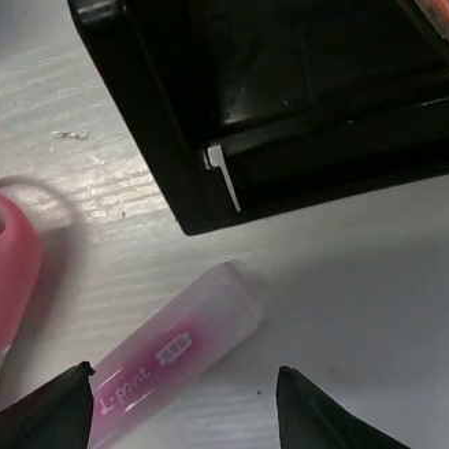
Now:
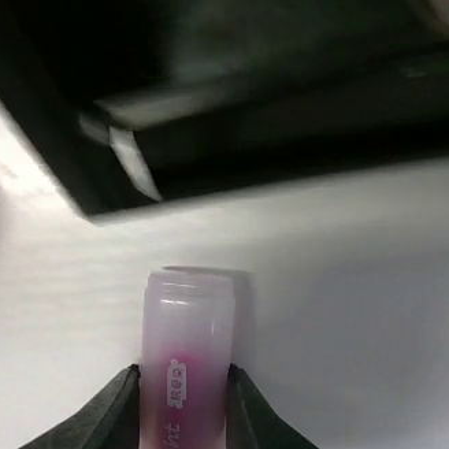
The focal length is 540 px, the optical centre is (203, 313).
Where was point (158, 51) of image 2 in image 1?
[224, 97]
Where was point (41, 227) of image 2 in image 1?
[128, 248]
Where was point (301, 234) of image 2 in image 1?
[351, 239]
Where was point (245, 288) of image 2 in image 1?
[305, 287]
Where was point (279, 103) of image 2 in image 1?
[341, 129]
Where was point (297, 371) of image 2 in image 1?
[354, 357]
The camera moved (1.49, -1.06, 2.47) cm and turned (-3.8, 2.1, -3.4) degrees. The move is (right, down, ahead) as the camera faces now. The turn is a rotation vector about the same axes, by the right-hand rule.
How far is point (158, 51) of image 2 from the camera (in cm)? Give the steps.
Same point in image 1: (224, 97)
Lens distortion: small
Without the rotation = (224, 97) rotated by (3.8, -2.1, 3.4) degrees = (219, 56)
Disparity in x = 219 - 158 = 61 px
Pixels from centre = 219 - 203 = 16 px
Depth = (focal length * move right - pixels from centre * move ahead) / disparity = (540 * 1.49 - 16 * 2.47) / 61 = (804.6 - 39.52) / 61 = 765.08 / 61 = 12.5 cm
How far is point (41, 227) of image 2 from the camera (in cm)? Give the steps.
Same point in image 1: (128, 248)
Lens distortion: small
Without the rotation = (128, 248) rotated by (3.8, -2.1, 3.4) degrees = (112, 206)
Disparity in x = 112 - 41 = 71 px
Pixels from centre = 112 - 203 = -91 px
Depth = (focal length * move right - pixels from centre * move ahead) / disparity = (540 * 1.49 - (-91) * 2.47) / 71 = (804.6 - (-224.77)) / 71 = 1029.37 / 71 = 14.5 cm
